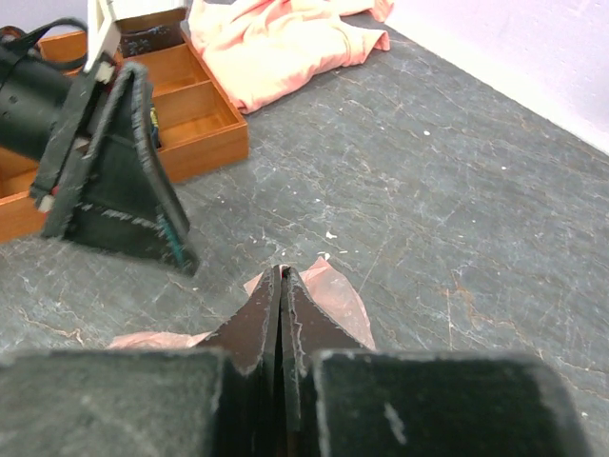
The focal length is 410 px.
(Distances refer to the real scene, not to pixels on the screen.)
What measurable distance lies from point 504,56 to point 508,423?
65.8 cm

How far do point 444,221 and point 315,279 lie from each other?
15.6 centimetres

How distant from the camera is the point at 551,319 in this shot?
1.252 feet

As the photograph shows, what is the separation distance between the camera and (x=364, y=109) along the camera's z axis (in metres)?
0.535

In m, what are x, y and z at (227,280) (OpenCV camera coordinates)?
(-0.071, 0.048, 0.379)

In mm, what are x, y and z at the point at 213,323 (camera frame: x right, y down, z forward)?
(-79, 82, 353)

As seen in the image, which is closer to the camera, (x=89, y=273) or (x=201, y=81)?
(x=89, y=273)

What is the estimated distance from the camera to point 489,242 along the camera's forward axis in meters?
0.426

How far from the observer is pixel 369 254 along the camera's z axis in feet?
1.336

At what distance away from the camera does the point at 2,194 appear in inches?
16.02

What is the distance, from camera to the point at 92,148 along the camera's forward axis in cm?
19.7

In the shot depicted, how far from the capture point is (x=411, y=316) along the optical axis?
372 millimetres

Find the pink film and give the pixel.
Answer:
[335, 298]

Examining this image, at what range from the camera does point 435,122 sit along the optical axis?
0.530 m

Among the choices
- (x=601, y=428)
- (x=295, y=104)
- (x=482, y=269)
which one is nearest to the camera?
(x=601, y=428)

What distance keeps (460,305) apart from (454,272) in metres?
0.034

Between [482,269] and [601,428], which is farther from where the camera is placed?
[482,269]

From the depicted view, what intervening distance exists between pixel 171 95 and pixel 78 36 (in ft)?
0.586
